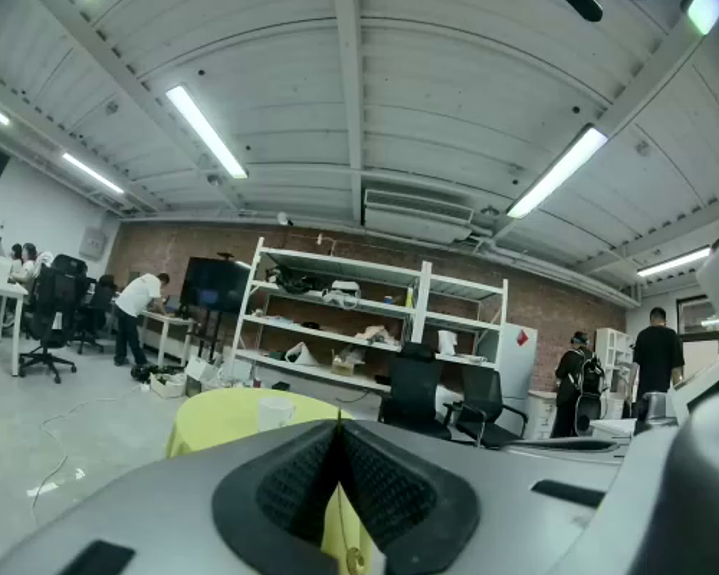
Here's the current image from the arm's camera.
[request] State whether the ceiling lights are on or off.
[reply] The ceiling lights are on.
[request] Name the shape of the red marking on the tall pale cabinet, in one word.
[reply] Diamond
[request] How much distance separates the camera from the table at pixel 239,420? Use feet. Number only.
[reply] 1.8
[request] Between pixel 360,407 and the cup at pixel 273,408, which is at greater depth?
[reply] pixel 360,407
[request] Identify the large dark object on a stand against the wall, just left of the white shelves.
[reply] A television screen
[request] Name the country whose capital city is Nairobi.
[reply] Nairobi is the capital of Kenya.
